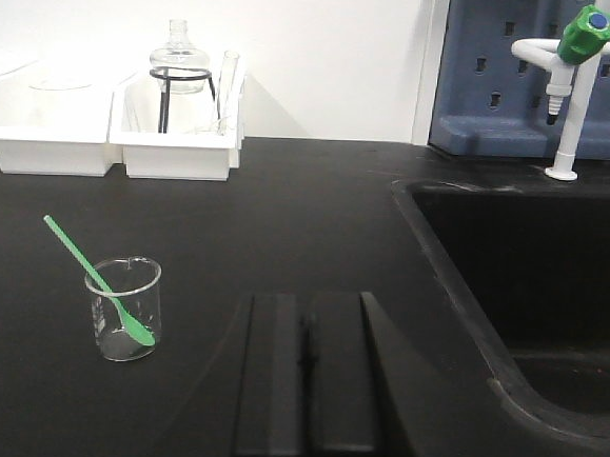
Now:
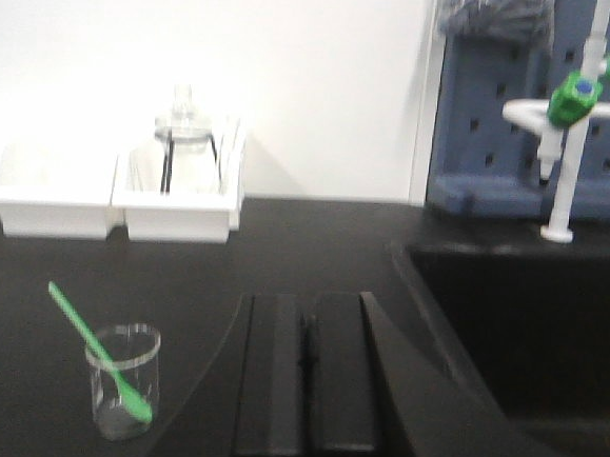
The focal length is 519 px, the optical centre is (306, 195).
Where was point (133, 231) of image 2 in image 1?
[131, 168]
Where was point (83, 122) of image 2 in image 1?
[78, 59]
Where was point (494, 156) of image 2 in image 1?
[500, 96]
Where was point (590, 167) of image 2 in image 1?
[598, 107]
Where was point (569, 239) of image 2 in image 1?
[574, 178]
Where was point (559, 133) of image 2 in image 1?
[570, 69]
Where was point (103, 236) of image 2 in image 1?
[102, 173]
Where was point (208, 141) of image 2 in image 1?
[205, 80]
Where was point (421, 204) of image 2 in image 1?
[424, 145]
